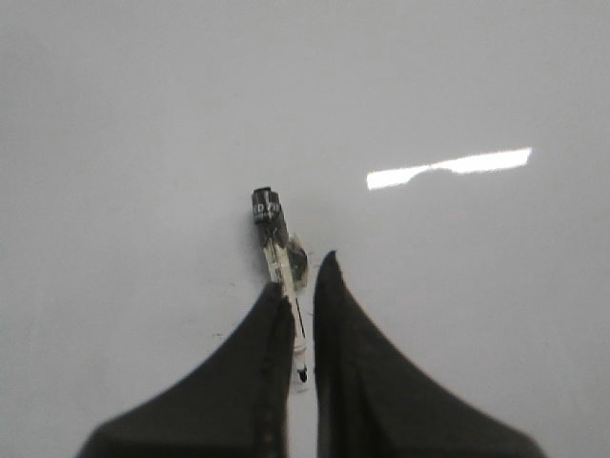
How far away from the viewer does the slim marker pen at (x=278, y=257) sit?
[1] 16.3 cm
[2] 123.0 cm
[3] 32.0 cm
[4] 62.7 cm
[3]
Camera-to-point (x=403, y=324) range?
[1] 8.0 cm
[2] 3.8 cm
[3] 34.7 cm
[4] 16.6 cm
[3]
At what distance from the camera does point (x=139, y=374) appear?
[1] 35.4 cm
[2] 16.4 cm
[1]
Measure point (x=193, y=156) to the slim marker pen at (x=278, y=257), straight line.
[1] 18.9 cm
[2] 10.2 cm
[2]
